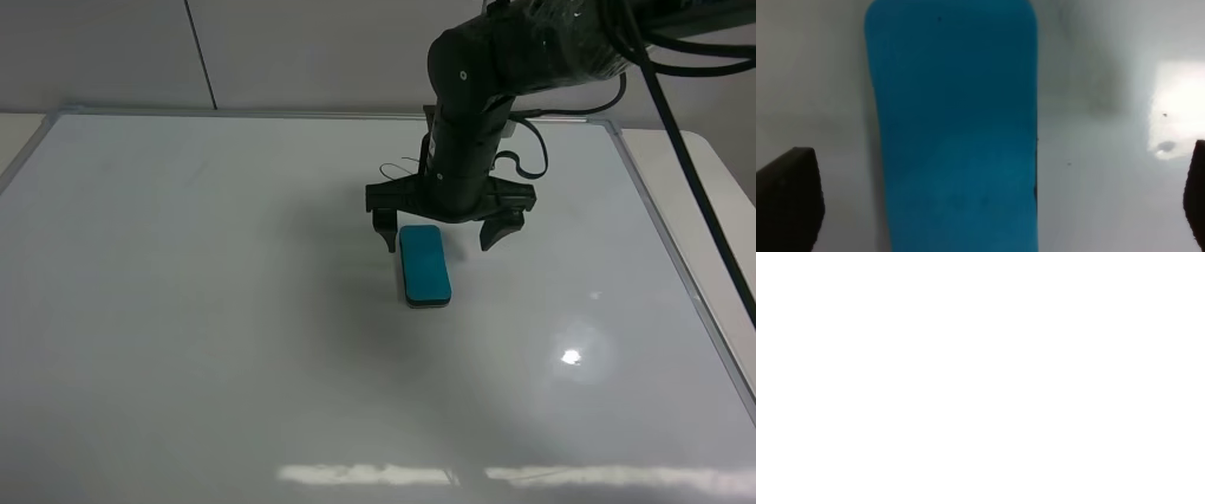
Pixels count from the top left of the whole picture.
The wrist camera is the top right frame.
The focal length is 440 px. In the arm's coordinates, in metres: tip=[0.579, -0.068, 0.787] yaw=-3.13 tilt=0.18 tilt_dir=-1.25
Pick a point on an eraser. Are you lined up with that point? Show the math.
Eraser: at (956, 120)
Going straight down, the gripper lands at: (1008, 157)
Offset right in the image ≈ -0.017 m
Offset up in the image ≈ 0.013 m
Image right, in the arm's axes = (cos(yaw), sin(yaw)) = (cos(-3.13), sin(-3.13)) = (-1.000, -0.012)
Image up, in the arm's axes = (-sin(yaw), cos(yaw)) = (0.012, -1.000)
Move = offset right · image right + offset up · image up = -0.017 · (-1.000, -0.012) + 0.013 · (0.012, -1.000) = (0.017, -0.013) m
Goal = tip + move = (0.579, -0.068) + (0.017, -0.013) = (0.596, -0.081) m
Length of the move = √(0.017² + (-0.013)²) = 0.021 m
Lined up (within 0.02 m)? 0.021 ≥ 0.02, so no
